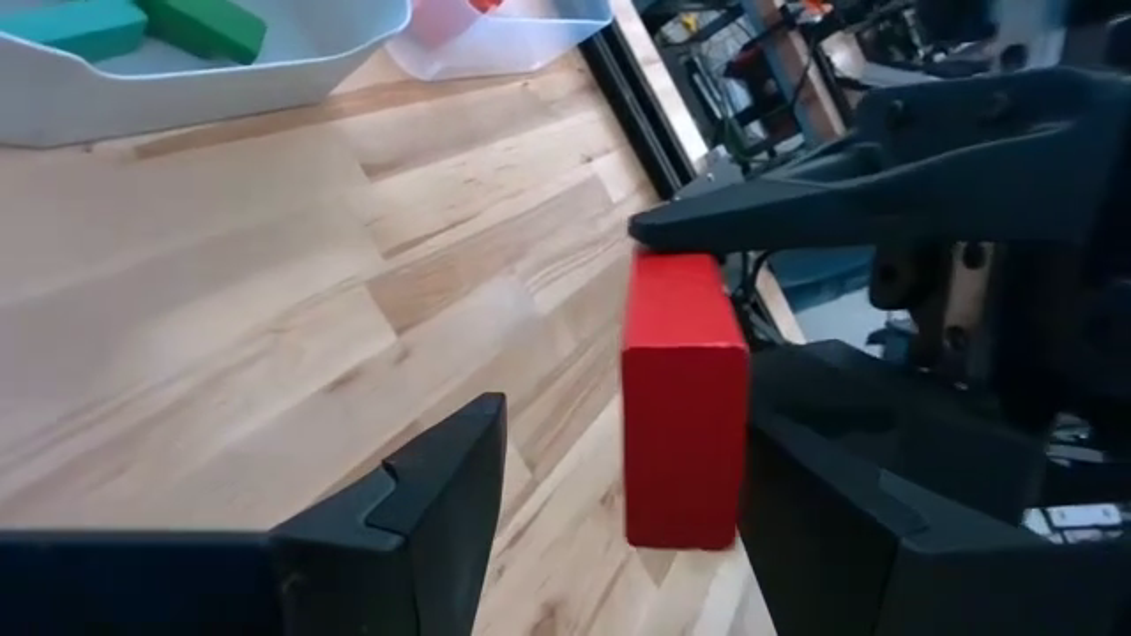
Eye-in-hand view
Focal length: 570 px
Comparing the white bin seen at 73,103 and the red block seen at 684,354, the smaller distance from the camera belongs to the red block.
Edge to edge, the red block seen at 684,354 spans 17 mm.
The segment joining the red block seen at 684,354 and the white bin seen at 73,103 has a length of 265 mm.
